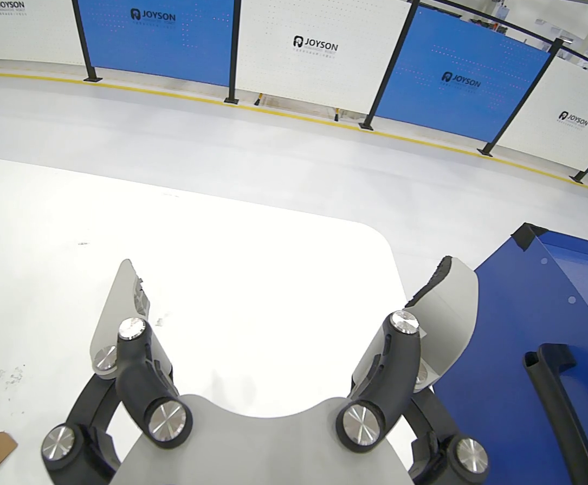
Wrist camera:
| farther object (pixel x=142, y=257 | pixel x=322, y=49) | Pixel x=322, y=49 |
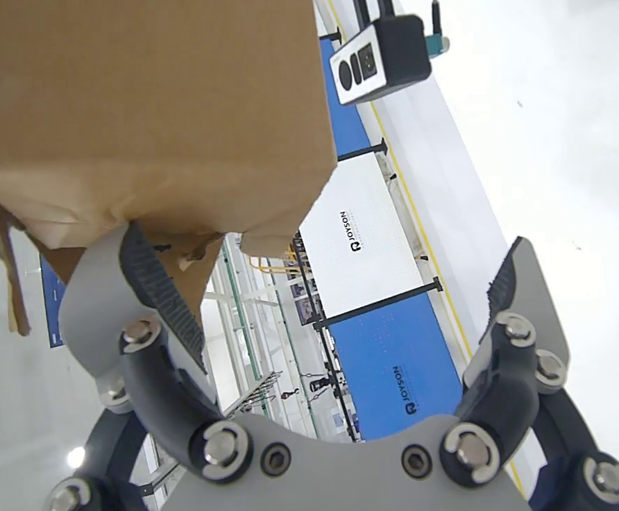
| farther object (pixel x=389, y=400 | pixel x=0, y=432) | Pixel x=0, y=432 |
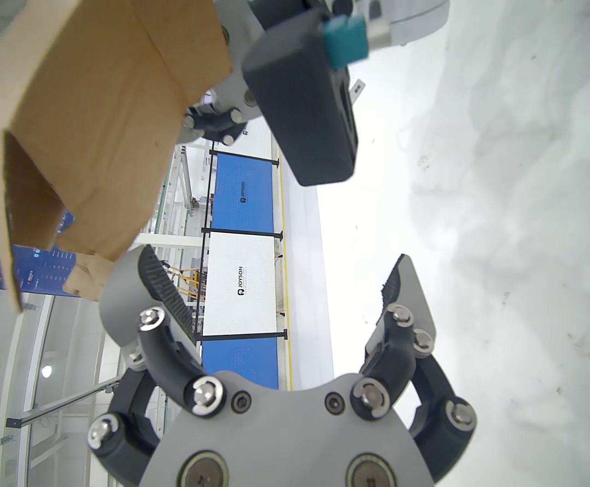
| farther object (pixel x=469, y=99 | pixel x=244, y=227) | Pixel x=244, y=227 |
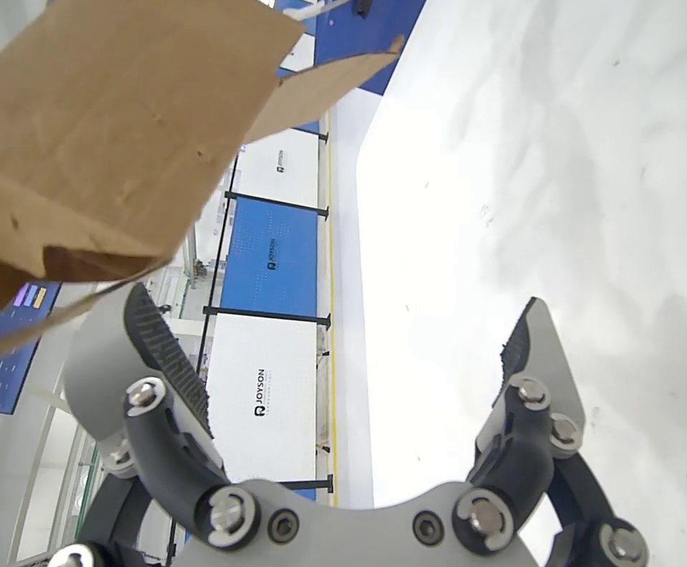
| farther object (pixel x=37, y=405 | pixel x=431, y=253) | Pixel x=37, y=405 |
